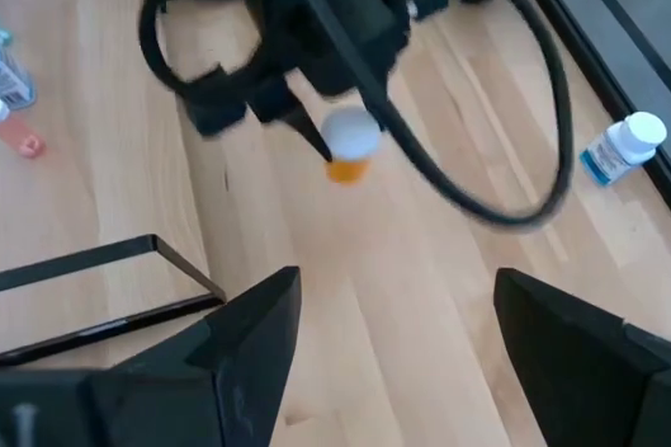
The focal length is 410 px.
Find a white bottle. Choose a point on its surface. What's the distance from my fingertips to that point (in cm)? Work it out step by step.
Where the fingertips would meet: at (399, 282), depth ≈ 10.9 cm
White bottle: at (622, 149), depth ≈ 43.4 cm
Ahead = object depth − fingertip depth = 43.4 − 10.9 = 32.5 cm
Right of the fingertips ≈ 27.1 cm
Down from the fingertips ≈ -8.6 cm
Straight-line distance = √(ahead² + right² + down²) = √(32.5² + 27.1² + (-8.6)²) = 43.2 cm
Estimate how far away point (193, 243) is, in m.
0.370
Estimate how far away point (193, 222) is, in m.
0.378
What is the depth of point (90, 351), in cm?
36.9
